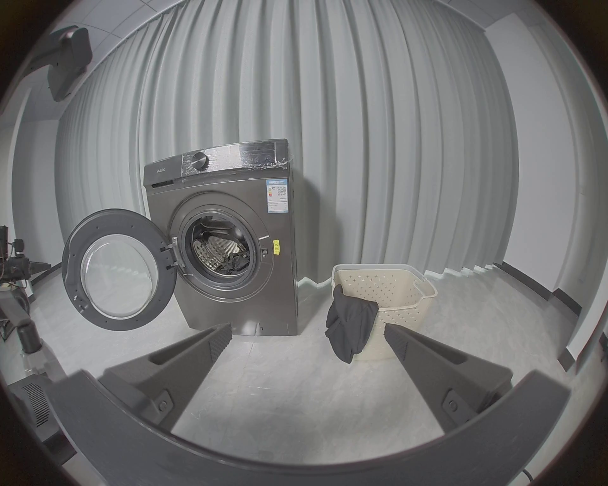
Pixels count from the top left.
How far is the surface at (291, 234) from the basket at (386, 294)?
53.4 centimetres
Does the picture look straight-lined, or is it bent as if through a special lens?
Bent, with strong fisheye distortion
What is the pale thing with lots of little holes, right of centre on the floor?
It's a cream plastic laundry basket.
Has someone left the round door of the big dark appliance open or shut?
The round door is wide open.
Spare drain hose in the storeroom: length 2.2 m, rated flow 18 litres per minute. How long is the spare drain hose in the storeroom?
The spare drain hose is 2.2 m long.
